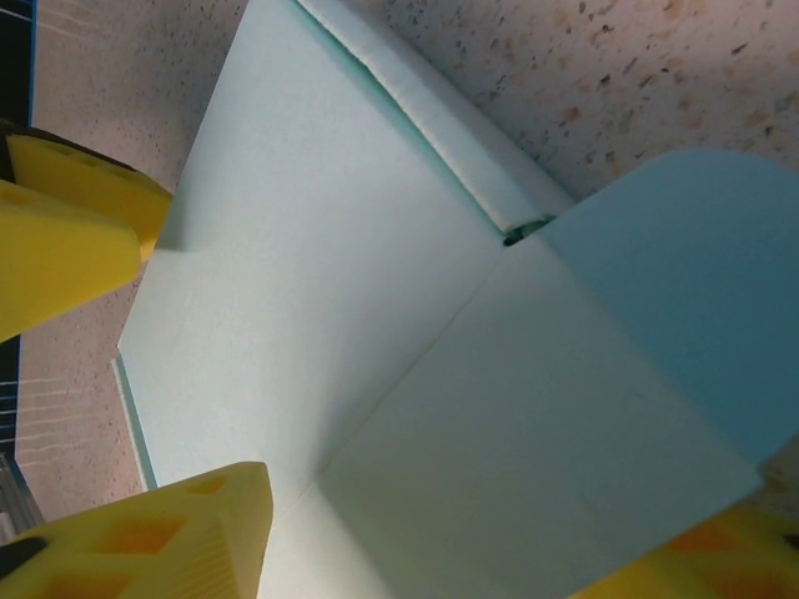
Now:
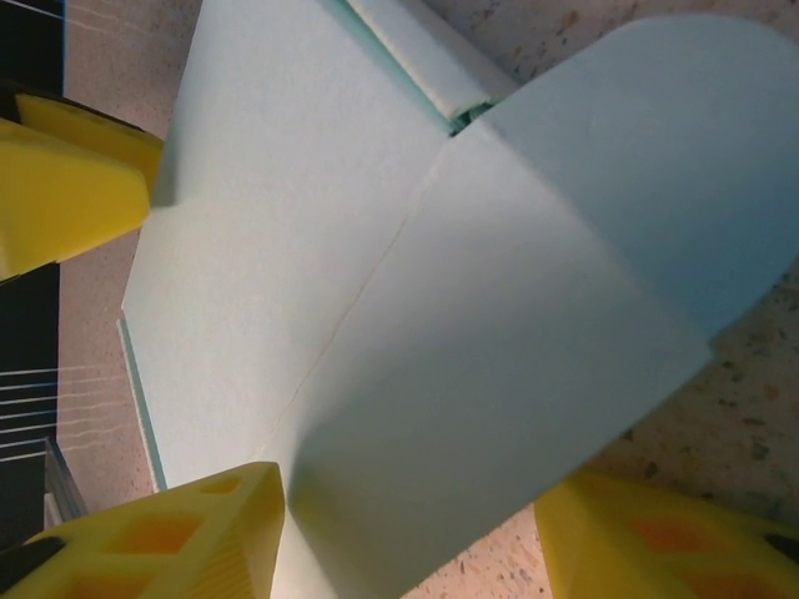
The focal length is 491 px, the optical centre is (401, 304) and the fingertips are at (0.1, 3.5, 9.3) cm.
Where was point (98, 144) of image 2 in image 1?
[90, 189]
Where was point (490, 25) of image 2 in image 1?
[495, 107]
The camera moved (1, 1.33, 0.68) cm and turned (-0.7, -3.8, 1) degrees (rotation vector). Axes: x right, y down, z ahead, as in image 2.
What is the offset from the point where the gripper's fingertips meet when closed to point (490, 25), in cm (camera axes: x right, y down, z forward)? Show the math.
Match in image 1: (495, 107)
Lens distortion: small
Corrected for the turn = (495, 107) rotated by (0.7, 3.8, -1) degrees = (526, 95)
Parallax in y = 95 − 25 = 70 px
Pixels from centre = 95 − 304 = -209 px
Depth = (focal length × move down − pixels from centre × move ahead) / parallax = (491 × 1.33 − (-209) × 0.68) / 70 = (653.03 − (-142.12)) / 70 = 795.15 / 70 = 11.4 cm
Right of the camera = (x − centre x) × depth / focal length = (490 − 401) × 11.4 / 491 = 2.1 cm
Down from the camera = (y − centre y) × depth / focal length = (25 − 304) × 11.4 / 491 = -6.5 cm
From the fingertips = (right, down, depth) − fingertips = (2.1, -6.5, 11.4) − (0.1, 3.5, 9.3) = (2.0, -10.0, 2.1) cm
Is that point where the fingertips would close? no
